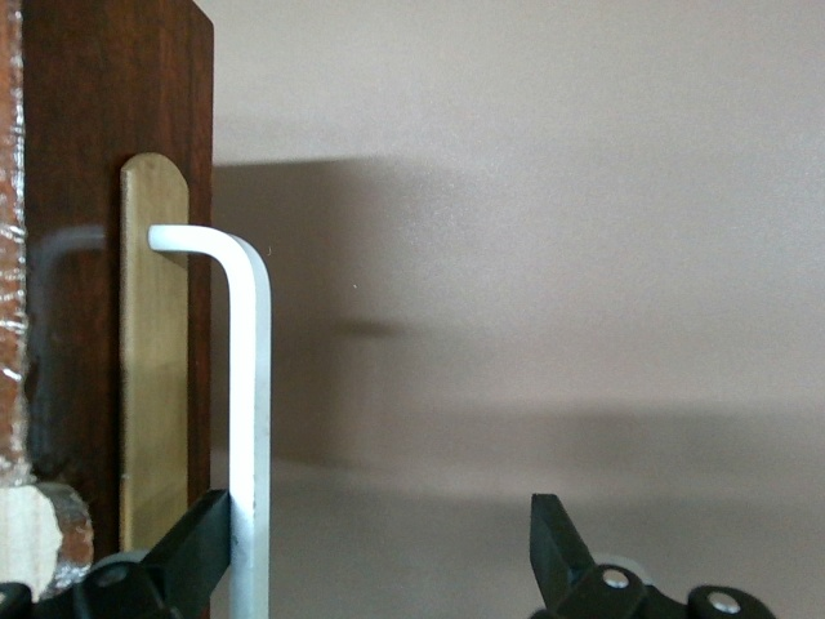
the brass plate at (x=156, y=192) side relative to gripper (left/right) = left
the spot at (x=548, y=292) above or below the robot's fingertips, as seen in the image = above
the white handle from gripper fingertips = 0.076 m
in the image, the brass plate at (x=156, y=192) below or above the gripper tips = above
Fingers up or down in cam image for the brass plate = up
